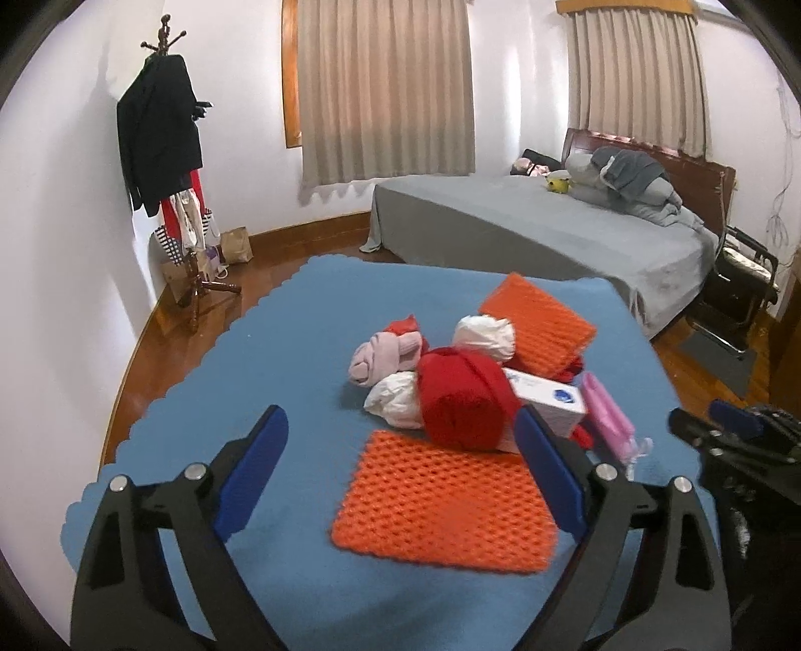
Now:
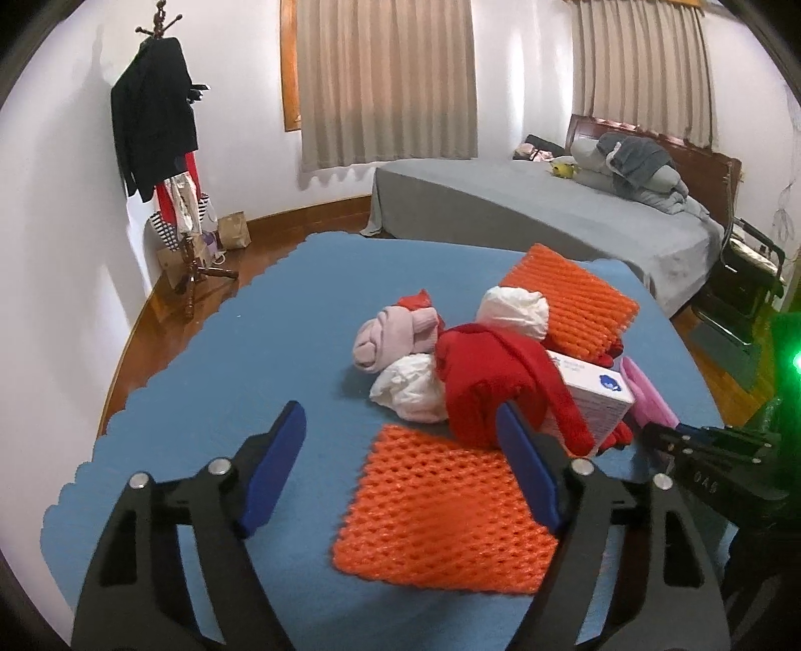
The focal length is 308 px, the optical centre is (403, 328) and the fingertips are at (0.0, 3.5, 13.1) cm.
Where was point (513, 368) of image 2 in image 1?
[475, 384]
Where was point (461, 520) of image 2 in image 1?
[435, 506]
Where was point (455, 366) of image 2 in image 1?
[429, 382]
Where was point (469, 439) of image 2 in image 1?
[442, 442]
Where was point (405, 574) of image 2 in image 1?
[390, 548]
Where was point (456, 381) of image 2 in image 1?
[429, 395]
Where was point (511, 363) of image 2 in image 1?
[474, 380]
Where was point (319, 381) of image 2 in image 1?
[319, 395]
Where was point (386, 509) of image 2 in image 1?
[375, 496]
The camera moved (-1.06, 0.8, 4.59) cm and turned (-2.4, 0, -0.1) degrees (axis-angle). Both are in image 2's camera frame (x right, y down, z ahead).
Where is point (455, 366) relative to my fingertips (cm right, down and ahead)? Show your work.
Same point in image 1: (429, 382)
Lens distortion: small
Without the rotation = (429, 382) rotated by (2.4, 0, 0.1) degrees = (429, 369)
Shift in x = 429 − 455 = -26 px
Pixels from centre = 429 − 403 = 26 px
Depth = (focal length × move right − pixels from centre × move ahead) / shift = (308 × (-1.06) − 26 × 4.59) / (-26) = (-326.48 − 119.34) / (-26) = -445.82 / (-26) = 17.1 cm
Right of the camera = (x − centre x) × depth / focal length = (455 − 403) × 17.1 / 308 = 2.9 cm
Down from the camera = (y − centre y) × depth / focal length = (366 − 328) × 17.1 / 308 = 2.1 cm
From the fingertips = (right, down, depth) − fingertips = (2.9, 2.1, 17.1) − (0.0, 3.5, 13.1) = (2.9, -1.4, 4.0) cm
If I closed now, would that point be between the fingertips? no
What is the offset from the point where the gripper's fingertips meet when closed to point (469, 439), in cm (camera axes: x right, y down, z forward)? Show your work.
Same point in image 1: (442, 442)
Lens distortion: too large to triangulate
Depth ≈ 17.3 cm
Right of the camera ≈ 4.0 cm
Down from the camera ≈ 6.7 cm
From the fingertips = (right, down, depth) − fingertips = (4.0, 6.7, 17.3) − (0.0, 3.5, 13.1) = (4.0, 3.2, 4.2) cm
If I closed now, would that point be between the fingertips? no
